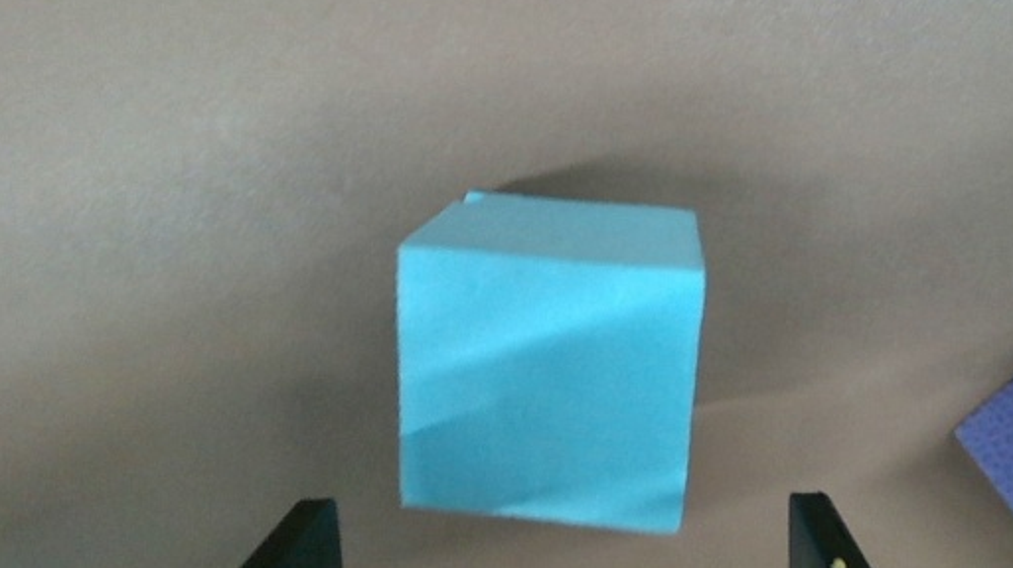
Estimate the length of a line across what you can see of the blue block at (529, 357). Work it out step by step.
Actual size ≈ 6.0 cm
Edge pixels: (402, 345), (695, 373)
Size in pixels = √((695 - 402)² + (373 - 345)²) = 294 px
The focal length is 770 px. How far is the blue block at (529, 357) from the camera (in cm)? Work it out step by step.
Distance from the camera = focal length · actual size / size in pixels = 770 · 6.0 / 294 = 15.7 cm
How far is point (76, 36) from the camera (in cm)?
20.4
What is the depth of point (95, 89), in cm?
20.7
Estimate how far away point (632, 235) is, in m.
0.17
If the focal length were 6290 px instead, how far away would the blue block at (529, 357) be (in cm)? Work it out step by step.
Distance from the camera = focal length · actual size / size in pixels = 6290 · 6.0 / 294 = 128.4 cm
